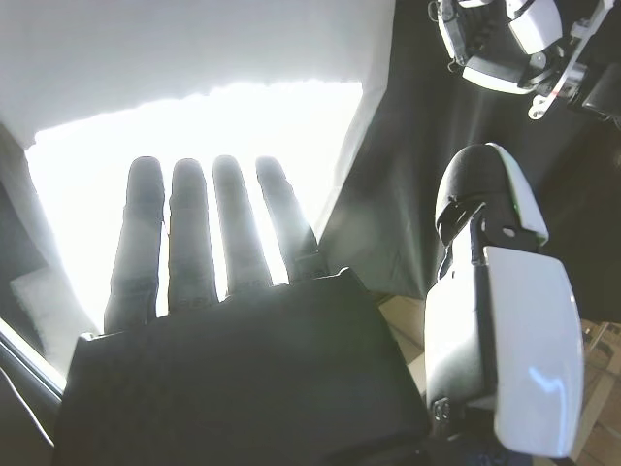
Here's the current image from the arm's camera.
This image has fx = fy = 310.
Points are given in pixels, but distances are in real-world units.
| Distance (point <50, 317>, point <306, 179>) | 22.8 inches. |
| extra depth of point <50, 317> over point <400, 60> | 3.1 inches. |
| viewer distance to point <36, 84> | 10.6 inches. |
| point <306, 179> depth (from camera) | 23.4 inches. |
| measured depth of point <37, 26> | 9.6 inches. |
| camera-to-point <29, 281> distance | 22.0 inches. |
